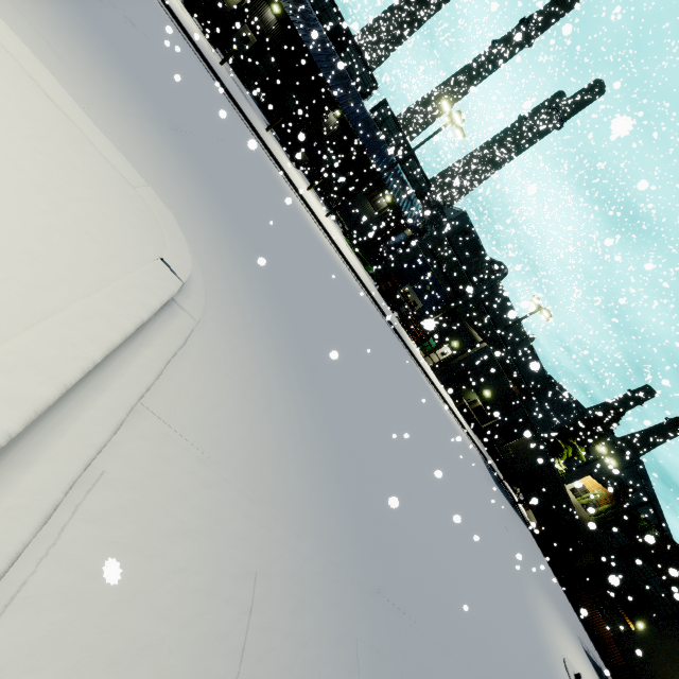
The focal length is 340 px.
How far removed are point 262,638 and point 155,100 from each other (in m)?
8.90

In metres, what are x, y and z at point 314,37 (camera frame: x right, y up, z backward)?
(-0.58, 7.04, -7.92)

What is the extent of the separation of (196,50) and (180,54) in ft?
14.4

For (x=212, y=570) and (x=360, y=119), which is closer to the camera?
(x=212, y=570)

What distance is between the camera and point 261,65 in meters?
31.4

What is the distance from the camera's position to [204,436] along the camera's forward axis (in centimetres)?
296

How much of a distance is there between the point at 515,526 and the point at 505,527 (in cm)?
495

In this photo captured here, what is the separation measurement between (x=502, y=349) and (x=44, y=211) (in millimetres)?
40947

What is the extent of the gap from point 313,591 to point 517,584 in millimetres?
11761

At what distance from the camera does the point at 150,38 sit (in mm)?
9438

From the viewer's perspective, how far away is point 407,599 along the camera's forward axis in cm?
444

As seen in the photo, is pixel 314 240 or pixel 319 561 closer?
pixel 319 561

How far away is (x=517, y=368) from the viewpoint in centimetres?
3903

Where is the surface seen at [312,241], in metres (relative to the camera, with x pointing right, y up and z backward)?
(-1.13, 4.11, -14.23)

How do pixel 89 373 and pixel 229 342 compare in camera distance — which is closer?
pixel 89 373

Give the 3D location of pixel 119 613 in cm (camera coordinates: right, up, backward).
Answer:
(-115, -143, -177)

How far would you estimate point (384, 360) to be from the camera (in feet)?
43.5

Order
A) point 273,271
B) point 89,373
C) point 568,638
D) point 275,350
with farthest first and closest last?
point 568,638 > point 273,271 > point 275,350 > point 89,373

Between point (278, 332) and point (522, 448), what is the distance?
26.1 meters

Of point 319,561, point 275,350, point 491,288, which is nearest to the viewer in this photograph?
point 319,561

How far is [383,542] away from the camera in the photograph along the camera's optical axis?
4.75m

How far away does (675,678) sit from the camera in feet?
46.7

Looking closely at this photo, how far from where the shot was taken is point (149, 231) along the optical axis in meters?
3.50
